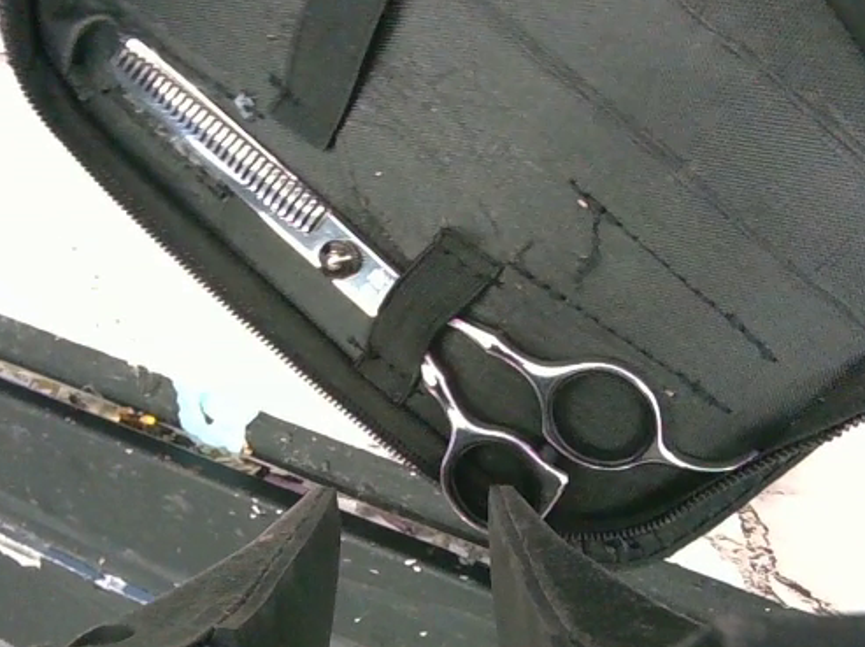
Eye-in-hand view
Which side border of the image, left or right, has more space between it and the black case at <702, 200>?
Left
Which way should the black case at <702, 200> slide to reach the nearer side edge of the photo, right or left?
Right
